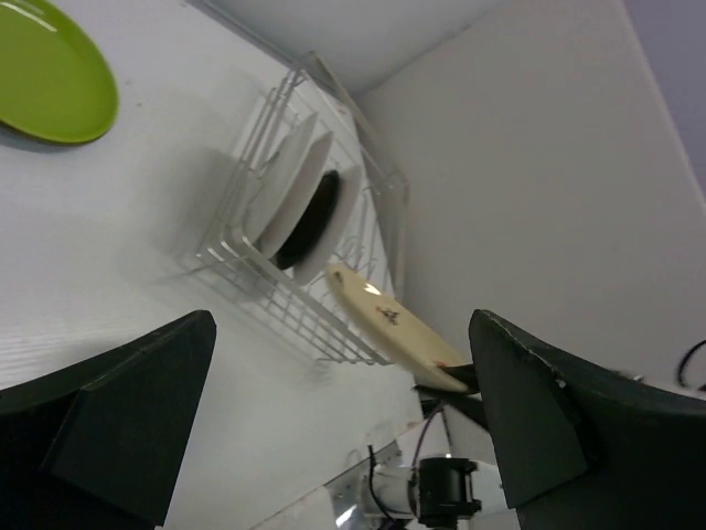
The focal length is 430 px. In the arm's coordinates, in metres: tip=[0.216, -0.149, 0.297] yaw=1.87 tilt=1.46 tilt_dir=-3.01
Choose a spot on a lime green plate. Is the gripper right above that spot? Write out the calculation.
Lime green plate: pixel (57, 83)
Spot straight below the gripper: left of the picture
Error right in the picture ~ -0.049 m (as if seen from straight overhead; perspective puts the point's pixel right of the landing spot)
Error up in the picture ~ 0.282 m
Picture right, in the arm's axes = (cos(yaw), sin(yaw)) = (cos(1.87), sin(1.87)) = (-0.295, 0.956)
Picture up, in the arm's axes = (-sin(yaw), cos(yaw)) = (-0.956, -0.295)
Move = error right * picture right + error up * picture up = -0.049 * (-0.295, 0.956) + 0.282 * (-0.956, -0.295) = (-0.255, -0.130) m
New position = tip + move = (0.216, -0.149) + (-0.255, -0.130) = (-0.039, -0.279) m
Length of the move = sqrt((-0.255)**2 + (-0.130)**2) = 0.286 m
Lined up (within 0.02 m)? 0.286 >= 0.02, so no
